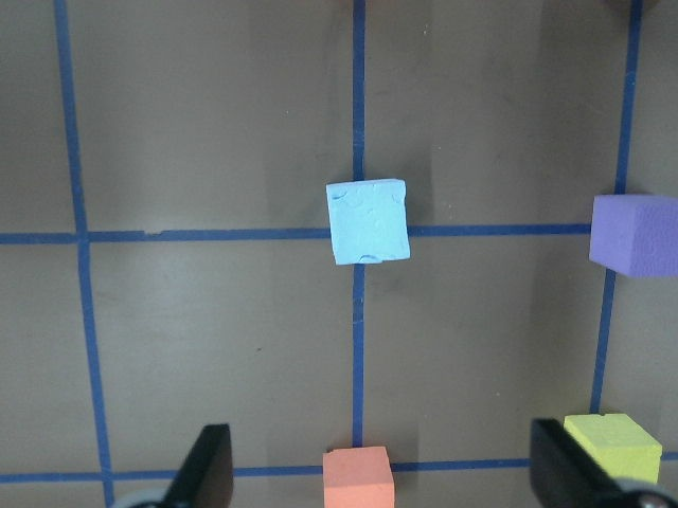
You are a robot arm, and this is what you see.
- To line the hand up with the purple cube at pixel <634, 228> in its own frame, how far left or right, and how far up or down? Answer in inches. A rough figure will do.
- To line the gripper up with the purple cube at pixel <634, 228> in its own frame, it should move 9 in right and 2 in up.
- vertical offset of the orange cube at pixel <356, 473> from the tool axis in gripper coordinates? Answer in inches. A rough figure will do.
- In the gripper frame, the vertical correction needed to align with the orange cube at pixel <356, 473> is 7 in down.
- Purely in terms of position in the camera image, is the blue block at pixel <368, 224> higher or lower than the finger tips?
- In the camera image, the blue block at pixel <368, 224> appears higher than the finger tips.
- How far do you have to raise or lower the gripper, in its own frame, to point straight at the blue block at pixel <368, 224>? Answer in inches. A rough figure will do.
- The up/down move of the end effector in its own frame that lines it up with the blue block at pixel <368, 224> is 2 in up.
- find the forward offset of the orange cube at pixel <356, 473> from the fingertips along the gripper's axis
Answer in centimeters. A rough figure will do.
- 27 cm ahead.
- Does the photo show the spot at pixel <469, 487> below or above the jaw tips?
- The spot at pixel <469, 487> appears below the jaw tips in the photo.
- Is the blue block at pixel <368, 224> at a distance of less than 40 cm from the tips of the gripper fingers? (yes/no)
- Yes
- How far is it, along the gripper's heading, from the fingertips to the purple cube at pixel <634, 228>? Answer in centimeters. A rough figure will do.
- The purple cube at pixel <634, 228> is 24 cm ahead.
